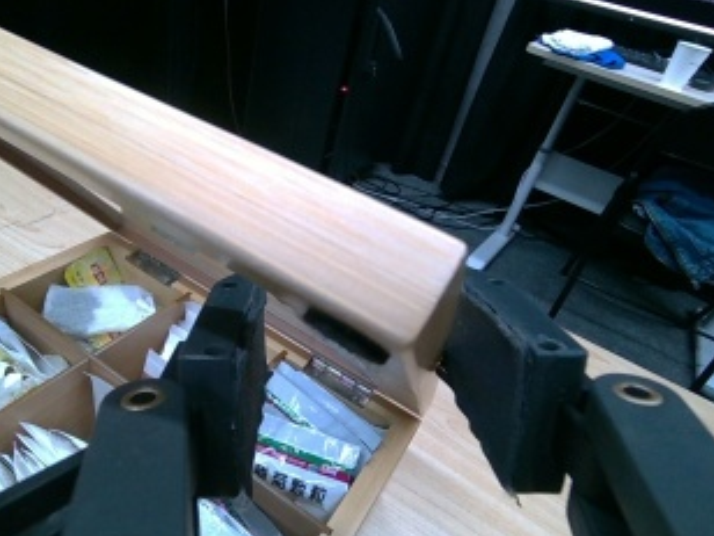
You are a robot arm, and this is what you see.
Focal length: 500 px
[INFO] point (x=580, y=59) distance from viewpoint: 133.5 centimetres
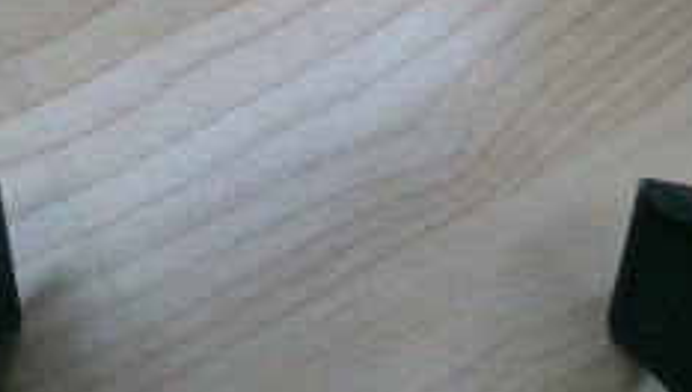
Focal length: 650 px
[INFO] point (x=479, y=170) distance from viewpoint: 10.8 centimetres
